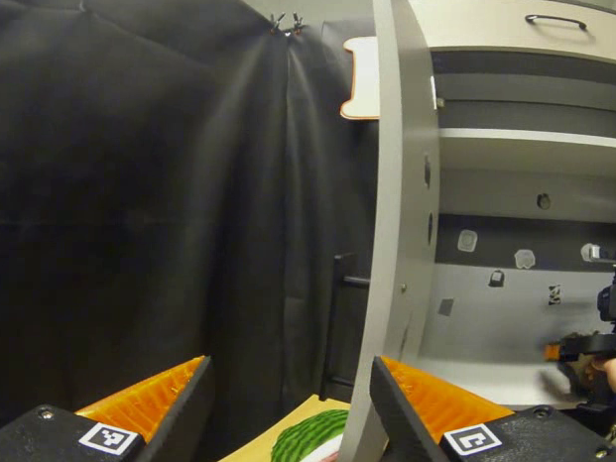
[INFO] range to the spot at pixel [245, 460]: 64.9 centimeters
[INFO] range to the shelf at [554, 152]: 37.8 centimeters
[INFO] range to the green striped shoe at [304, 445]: 68.0 centimeters
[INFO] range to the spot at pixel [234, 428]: 68.0 centimeters
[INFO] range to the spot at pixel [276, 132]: 79.7 centimeters
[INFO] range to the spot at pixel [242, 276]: 71.8 centimeters
